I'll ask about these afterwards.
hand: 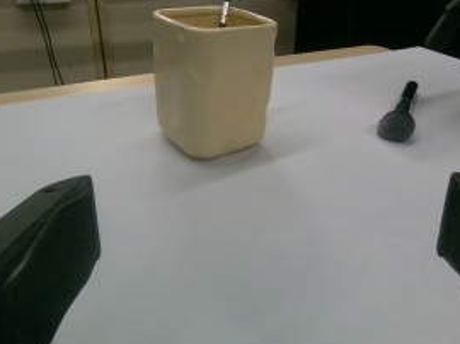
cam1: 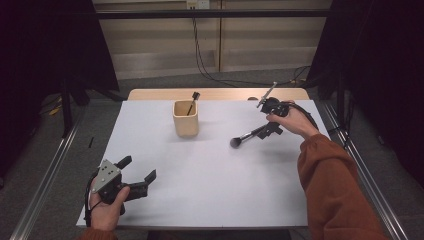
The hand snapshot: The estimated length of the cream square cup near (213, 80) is 13.5 cm.
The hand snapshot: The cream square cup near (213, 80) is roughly 9.6 cm across.
